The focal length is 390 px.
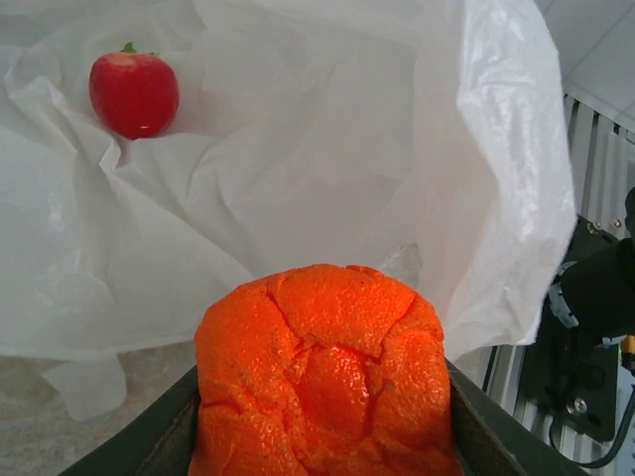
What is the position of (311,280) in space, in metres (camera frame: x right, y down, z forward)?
(-0.001, 0.009, 0.085)

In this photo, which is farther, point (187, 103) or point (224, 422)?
point (187, 103)

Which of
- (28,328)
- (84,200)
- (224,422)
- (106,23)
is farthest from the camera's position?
(106,23)

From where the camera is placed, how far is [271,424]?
0.234ft

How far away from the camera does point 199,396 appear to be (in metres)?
0.076

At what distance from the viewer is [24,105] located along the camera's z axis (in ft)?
0.869

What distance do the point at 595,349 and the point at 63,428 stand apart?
35.4 centimetres

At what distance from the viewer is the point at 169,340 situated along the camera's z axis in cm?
22.8

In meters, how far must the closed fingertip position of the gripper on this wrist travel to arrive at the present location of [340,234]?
0.192

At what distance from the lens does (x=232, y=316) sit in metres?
0.081

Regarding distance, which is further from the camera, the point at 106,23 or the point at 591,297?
the point at 106,23

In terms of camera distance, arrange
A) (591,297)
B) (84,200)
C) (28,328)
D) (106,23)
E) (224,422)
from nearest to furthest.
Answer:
1. (224,422)
2. (28,328)
3. (84,200)
4. (591,297)
5. (106,23)

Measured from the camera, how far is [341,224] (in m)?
0.287

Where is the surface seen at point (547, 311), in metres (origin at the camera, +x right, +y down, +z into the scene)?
(0.181, 0.056, 0.302)

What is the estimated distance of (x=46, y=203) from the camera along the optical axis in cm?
23.9

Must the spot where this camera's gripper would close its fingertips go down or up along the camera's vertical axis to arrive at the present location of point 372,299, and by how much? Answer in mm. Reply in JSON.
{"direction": "up", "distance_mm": 20}

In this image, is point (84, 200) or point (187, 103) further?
point (187, 103)

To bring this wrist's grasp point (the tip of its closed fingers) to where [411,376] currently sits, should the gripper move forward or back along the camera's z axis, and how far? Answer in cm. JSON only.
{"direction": "back", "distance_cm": 2.0}

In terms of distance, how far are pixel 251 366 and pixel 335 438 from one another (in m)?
0.021

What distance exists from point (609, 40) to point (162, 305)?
54.8 cm

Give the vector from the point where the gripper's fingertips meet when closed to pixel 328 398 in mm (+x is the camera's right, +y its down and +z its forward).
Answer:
(1, -3, -21)

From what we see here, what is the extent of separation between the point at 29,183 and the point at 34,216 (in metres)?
0.023

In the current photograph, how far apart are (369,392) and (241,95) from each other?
11.71 inches

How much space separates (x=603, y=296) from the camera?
10.85 inches

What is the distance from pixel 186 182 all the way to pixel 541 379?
0.941 feet

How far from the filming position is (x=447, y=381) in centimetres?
7.6

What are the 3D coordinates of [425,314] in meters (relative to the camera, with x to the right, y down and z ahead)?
(0.023, 0.016, 0.084)
